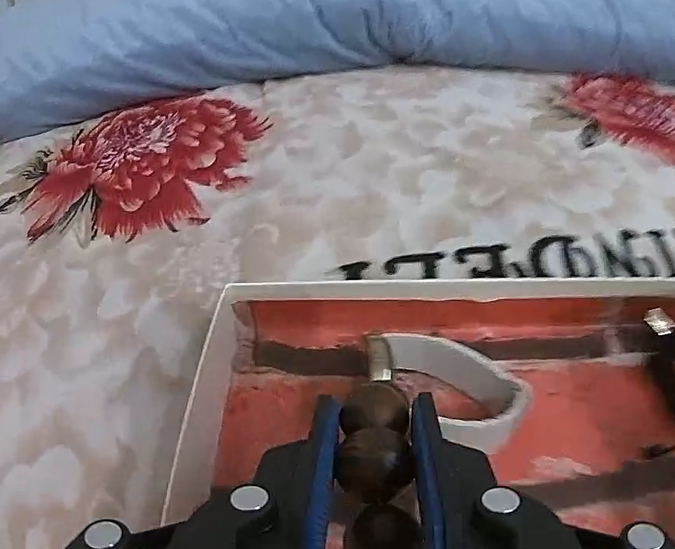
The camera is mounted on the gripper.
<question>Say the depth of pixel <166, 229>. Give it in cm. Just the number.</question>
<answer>33.7</answer>
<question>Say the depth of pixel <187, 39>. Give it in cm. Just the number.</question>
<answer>48.8</answer>
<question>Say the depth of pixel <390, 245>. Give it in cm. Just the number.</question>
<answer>30.4</answer>
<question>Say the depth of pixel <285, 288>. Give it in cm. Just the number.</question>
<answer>24.2</answer>
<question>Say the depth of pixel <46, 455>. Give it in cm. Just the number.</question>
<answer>20.1</answer>
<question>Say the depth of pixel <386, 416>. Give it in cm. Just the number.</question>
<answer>10.9</answer>
